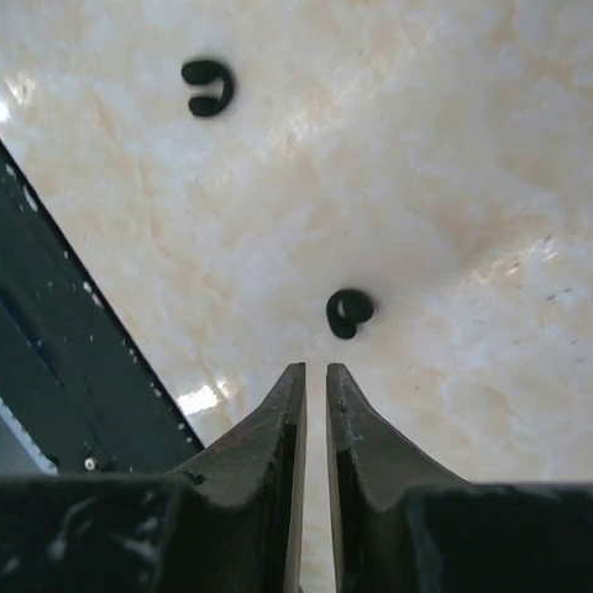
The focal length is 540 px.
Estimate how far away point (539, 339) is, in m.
0.258
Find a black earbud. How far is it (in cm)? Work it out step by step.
Location: (205, 71)
Edges: (204, 59), (215, 114)
Apparent span = √((215 − 204)² + (114 − 59)²) = 56 px
Real span ≈ 2.5 cm
Distance from the camera = focal length × real span ÷ apparent span = 540 × 2.5 ÷ 56 = 24.1 cm
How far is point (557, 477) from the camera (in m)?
0.281
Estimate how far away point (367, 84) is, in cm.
23.7
